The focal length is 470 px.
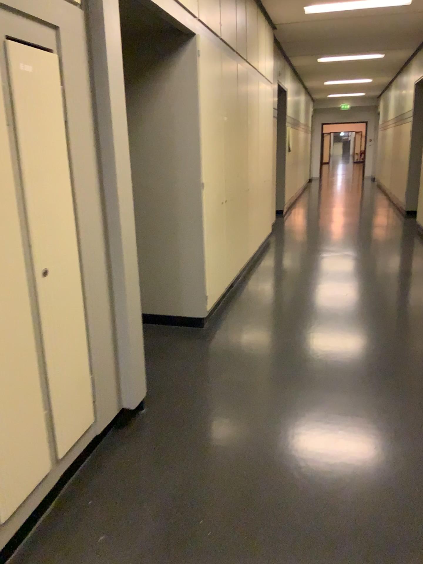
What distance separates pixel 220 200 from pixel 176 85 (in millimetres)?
1085

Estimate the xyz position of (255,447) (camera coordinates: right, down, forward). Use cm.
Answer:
(22, 83, 226)

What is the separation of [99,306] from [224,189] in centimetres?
232

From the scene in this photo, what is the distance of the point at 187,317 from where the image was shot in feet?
12.3

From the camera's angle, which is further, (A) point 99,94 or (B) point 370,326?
(B) point 370,326

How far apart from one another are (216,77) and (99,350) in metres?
2.59

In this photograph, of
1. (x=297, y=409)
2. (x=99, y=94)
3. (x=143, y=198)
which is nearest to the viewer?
(x=99, y=94)

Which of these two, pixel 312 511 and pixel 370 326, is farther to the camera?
pixel 370 326

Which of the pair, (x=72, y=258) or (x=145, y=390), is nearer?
(x=72, y=258)

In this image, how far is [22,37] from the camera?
5.35ft

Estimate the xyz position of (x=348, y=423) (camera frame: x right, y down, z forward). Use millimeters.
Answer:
(718, 768, 2443)

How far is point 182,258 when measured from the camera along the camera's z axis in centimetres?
362

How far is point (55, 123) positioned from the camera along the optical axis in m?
1.77

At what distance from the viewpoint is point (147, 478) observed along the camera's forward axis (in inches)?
81.2

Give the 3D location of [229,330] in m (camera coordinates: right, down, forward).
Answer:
(0.15, 0.43, 3.71)

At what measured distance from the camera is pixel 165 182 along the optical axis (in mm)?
3508

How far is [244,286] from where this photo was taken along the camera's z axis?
4801mm

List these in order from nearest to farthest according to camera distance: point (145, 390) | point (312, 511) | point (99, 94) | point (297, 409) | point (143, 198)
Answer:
point (312, 511)
point (99, 94)
point (297, 409)
point (145, 390)
point (143, 198)

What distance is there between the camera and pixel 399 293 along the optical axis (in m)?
4.45

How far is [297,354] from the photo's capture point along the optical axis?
3266 mm

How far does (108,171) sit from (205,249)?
168 centimetres

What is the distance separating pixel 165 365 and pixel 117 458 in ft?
3.24

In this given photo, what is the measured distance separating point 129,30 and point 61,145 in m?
1.84
